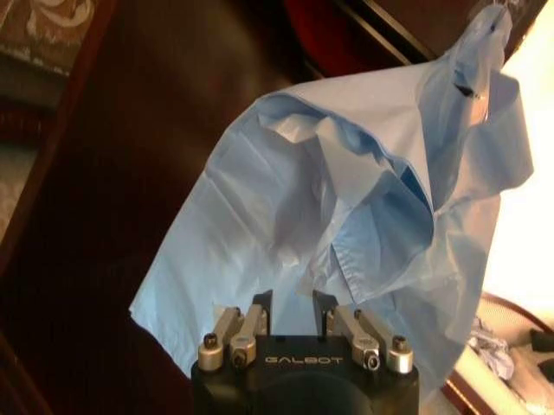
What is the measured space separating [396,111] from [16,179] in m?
0.94

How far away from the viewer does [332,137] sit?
21.7cm

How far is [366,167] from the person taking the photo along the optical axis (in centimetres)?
20.8

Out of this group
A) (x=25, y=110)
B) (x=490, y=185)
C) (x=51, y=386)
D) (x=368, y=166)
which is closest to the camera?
(x=368, y=166)

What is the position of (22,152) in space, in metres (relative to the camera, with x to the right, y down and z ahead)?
(-0.696, -0.118, 0.756)

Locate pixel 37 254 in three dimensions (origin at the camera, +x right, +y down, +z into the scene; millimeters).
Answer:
(-384, 52, 443)

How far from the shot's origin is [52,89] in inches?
27.78

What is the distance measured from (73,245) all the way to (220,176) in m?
0.33

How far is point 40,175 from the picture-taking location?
418 millimetres

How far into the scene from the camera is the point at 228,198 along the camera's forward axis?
28.6 cm

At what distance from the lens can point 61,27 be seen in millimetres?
612

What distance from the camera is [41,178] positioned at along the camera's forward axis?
41.8 cm

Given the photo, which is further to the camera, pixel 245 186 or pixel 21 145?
pixel 21 145

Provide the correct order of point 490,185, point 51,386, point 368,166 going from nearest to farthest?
point 368,166 → point 490,185 → point 51,386

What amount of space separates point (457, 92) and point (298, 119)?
16.3 cm

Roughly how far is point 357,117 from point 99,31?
37.1cm

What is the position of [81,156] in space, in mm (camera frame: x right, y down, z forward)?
(-300, -61, 423)

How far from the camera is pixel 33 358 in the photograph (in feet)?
1.42

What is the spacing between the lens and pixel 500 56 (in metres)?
0.26

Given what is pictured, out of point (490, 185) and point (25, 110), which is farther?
point (25, 110)

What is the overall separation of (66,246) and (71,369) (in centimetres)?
14.9

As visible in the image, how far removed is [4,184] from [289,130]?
0.84 m
